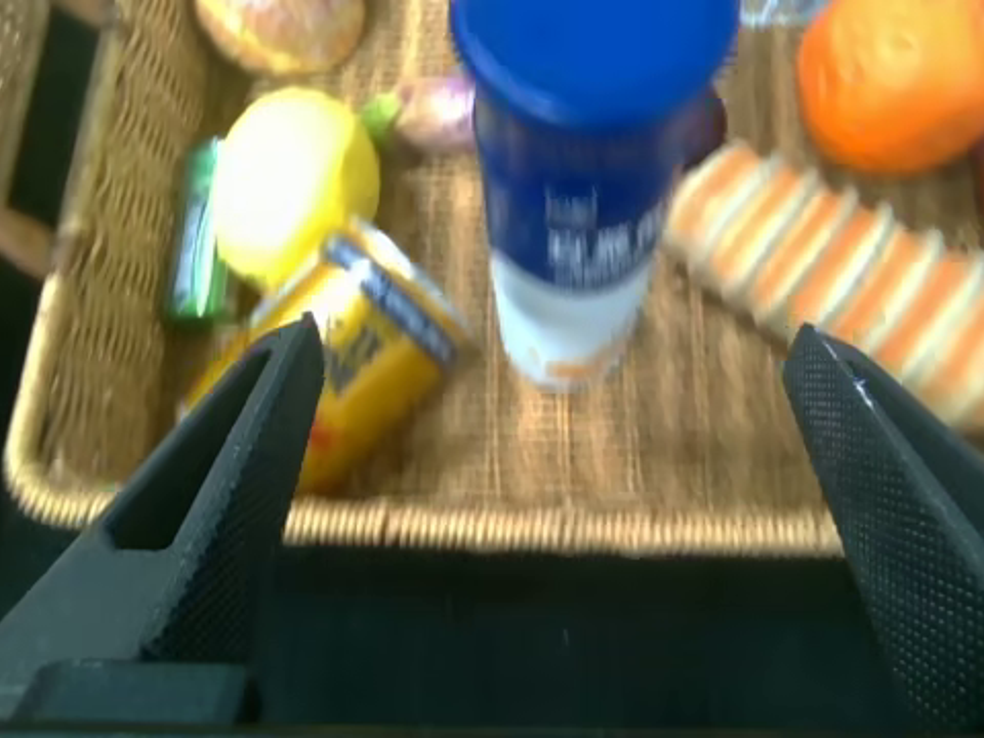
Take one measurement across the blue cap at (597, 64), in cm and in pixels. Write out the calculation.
Real size ≈ 4.3 cm
Opposite edges: (464, 64), (718, 64)
Size in pixels = 718 − 464 = 254 px
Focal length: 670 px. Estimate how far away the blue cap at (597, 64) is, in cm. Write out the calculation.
Distance = focal length × real size ÷ size in pixels = 670 × 4.3 ÷ 254 = 11.3 cm
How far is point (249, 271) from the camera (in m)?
0.263
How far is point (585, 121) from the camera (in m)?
0.111
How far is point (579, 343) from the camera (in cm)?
21.4
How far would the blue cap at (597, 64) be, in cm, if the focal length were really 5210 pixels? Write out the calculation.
Distance = focal length × real size ÷ size in pixels = 5210 × 4.3 ÷ 254 = 88.2 cm
